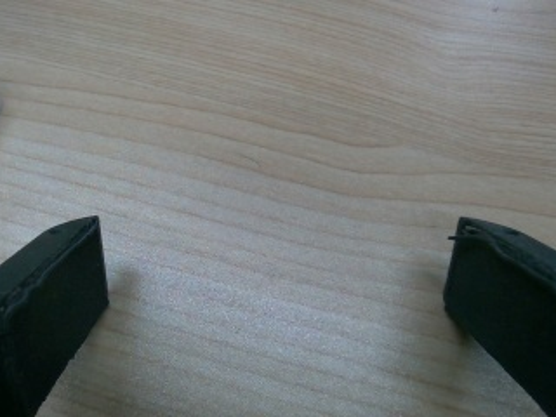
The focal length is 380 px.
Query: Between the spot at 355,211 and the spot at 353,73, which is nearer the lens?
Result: the spot at 355,211
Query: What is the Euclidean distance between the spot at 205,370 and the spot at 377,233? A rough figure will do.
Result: 2 in
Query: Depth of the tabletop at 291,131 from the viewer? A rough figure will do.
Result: 5 in
